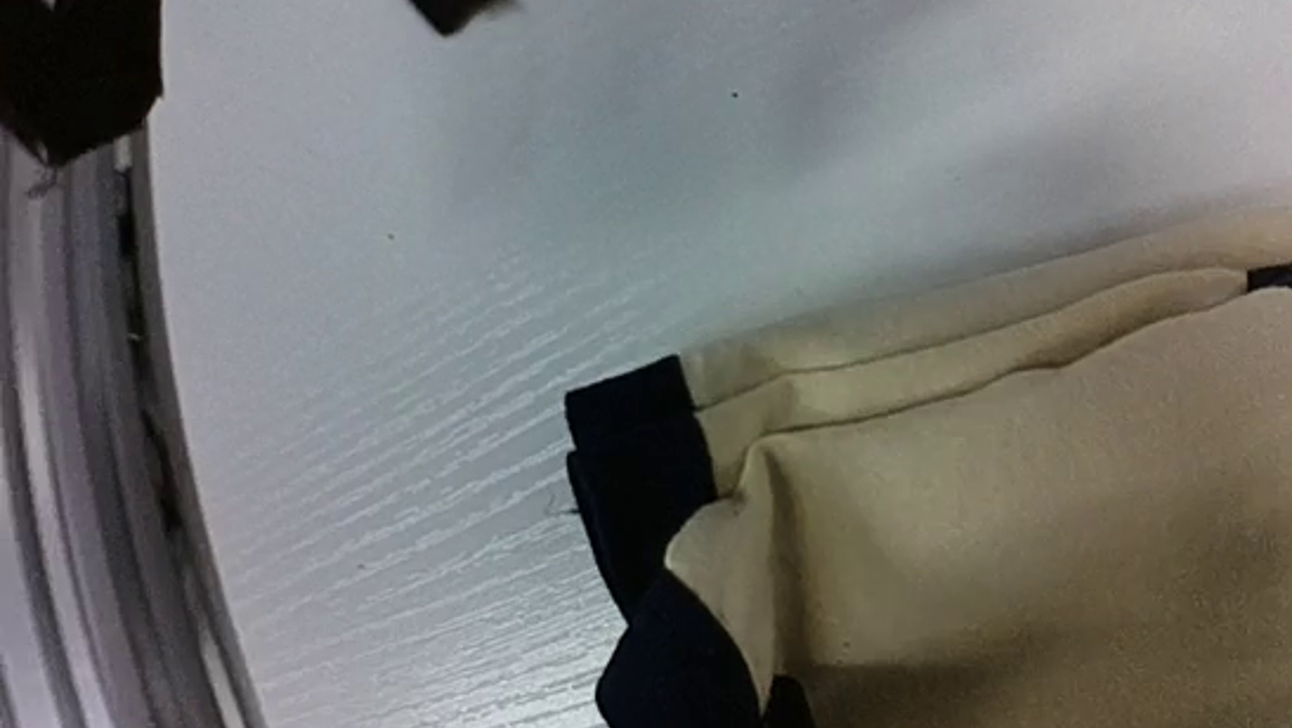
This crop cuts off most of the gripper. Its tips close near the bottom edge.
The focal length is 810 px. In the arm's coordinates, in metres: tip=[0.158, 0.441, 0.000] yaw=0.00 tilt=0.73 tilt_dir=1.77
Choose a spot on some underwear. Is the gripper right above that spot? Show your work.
Underwear: pixel (1111, 542)
Going straight down, the gripper lands at: (743, 708)
Offset right in the image ≈ 0.048 m
Offset up in the image ≈ 0.020 m
Image right, in the arm's axes = (cos(yaw), sin(yaw)) = (cos(0.00), sin(0.00)) = (1.000, 0.000)
Image up, in the arm's axes = (-sin(yaw), cos(yaw)) = (0.000, 1.000)
Move = offset right × image right + offset up × image up = 0.048 × (1.000, 0.000) + 0.020 × (0.000, 1.000) = (0.048, 0.020) m
Target = tip + move = (0.158, 0.441) + (0.048, 0.020) = (0.206, 0.461) m
Length of the move = √(0.048² + 0.020²) = 0.052 m
Lined up (within 0.02 m)? 0.052 ≥ 0.02, so no
